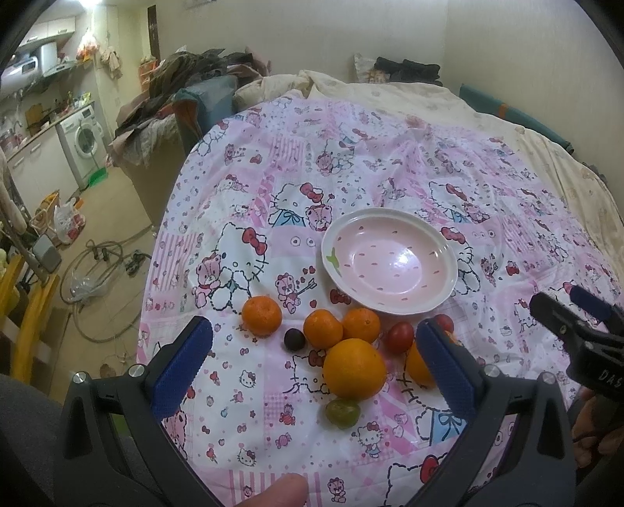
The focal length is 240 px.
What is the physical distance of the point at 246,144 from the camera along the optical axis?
501mm

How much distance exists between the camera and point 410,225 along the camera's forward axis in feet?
1.22

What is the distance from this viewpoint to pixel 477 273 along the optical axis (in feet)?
1.03

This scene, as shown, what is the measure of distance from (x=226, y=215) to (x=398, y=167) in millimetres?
377

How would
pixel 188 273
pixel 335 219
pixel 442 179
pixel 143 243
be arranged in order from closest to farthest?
1. pixel 188 273
2. pixel 335 219
3. pixel 442 179
4. pixel 143 243

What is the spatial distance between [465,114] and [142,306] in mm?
1418

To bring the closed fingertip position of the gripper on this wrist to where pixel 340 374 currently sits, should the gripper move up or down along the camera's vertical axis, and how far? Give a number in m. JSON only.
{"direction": "down", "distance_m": 0.074}

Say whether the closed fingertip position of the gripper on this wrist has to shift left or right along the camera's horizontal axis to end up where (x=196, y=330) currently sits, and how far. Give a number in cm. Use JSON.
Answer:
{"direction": "left", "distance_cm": 5.0}

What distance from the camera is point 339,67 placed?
1.27 m

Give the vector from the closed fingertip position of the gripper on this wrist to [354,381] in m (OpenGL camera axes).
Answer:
(0.036, -0.079, -0.054)

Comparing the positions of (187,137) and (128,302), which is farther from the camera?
(128,302)

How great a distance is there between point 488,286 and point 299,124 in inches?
24.29

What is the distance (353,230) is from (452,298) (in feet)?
0.60

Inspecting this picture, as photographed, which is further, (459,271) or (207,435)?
(459,271)

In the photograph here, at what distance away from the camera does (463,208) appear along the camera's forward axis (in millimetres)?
422

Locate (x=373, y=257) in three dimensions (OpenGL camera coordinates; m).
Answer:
(0.089, -0.010, -0.349)

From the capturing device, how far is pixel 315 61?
3.980ft

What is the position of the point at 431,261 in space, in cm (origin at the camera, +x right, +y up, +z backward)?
(18.1, -1.7, -33.6)

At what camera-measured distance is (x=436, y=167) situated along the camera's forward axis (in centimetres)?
51.3

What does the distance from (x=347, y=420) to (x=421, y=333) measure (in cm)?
13.7

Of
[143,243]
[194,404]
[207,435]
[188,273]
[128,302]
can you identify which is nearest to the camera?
[207,435]

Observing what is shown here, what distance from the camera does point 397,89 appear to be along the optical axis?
1097 millimetres

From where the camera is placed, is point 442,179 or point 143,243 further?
point 143,243

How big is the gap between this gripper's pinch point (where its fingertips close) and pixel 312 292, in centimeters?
16.5

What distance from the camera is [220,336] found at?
23.2cm

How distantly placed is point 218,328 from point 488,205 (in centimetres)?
53.7

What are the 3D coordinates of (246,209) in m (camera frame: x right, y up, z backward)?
(-0.108, 0.065, -0.372)
